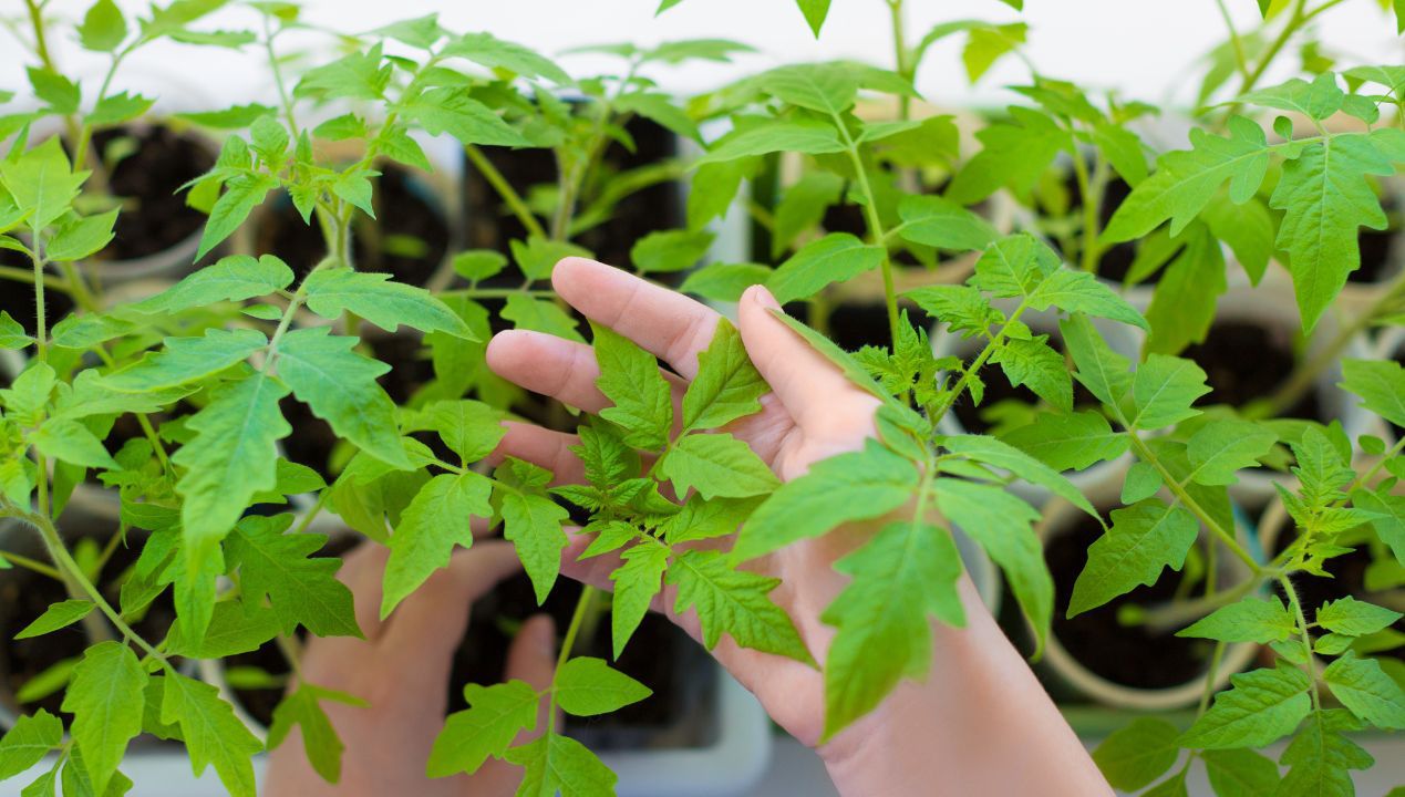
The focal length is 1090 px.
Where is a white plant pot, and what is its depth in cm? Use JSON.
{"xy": [1118, 691], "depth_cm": 43.9}
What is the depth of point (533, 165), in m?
0.547
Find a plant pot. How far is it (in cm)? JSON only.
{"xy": [1113, 644], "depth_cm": 47.7}
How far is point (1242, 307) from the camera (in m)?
0.514
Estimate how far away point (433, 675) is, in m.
0.431
